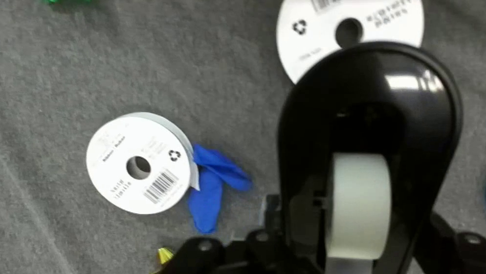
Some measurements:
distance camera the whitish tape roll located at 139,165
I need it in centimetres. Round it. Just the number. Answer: 29
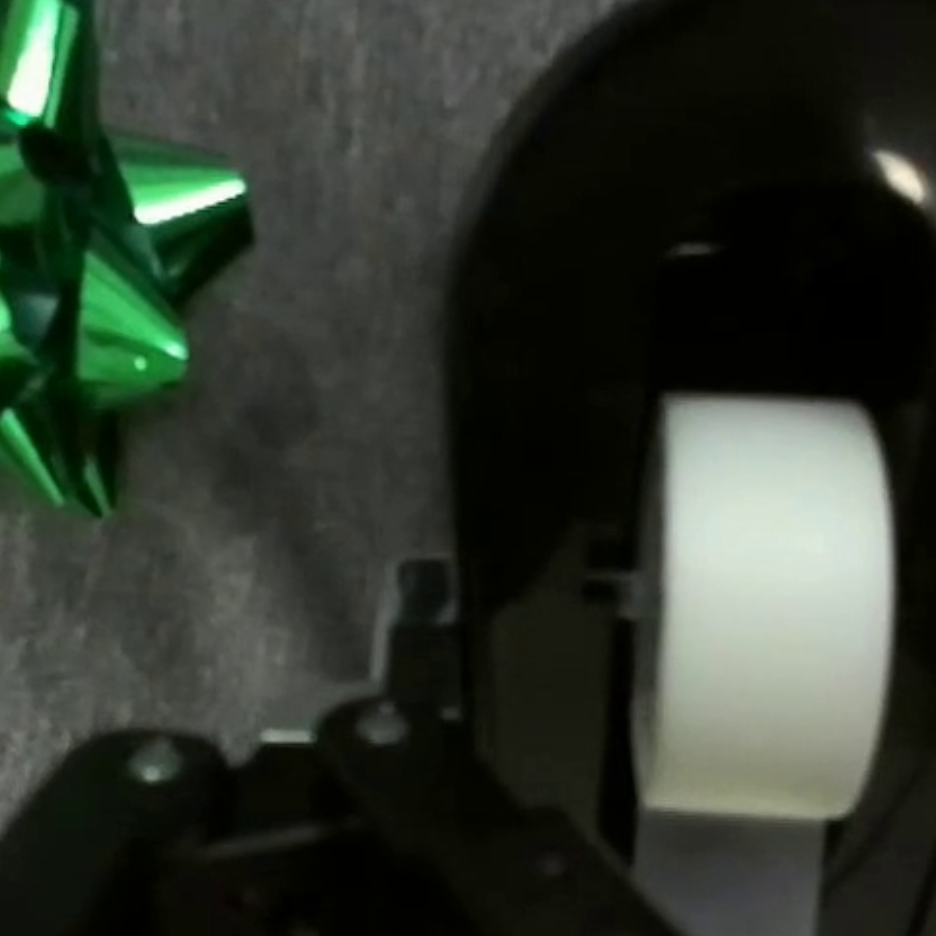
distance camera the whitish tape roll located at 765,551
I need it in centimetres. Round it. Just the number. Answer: 13
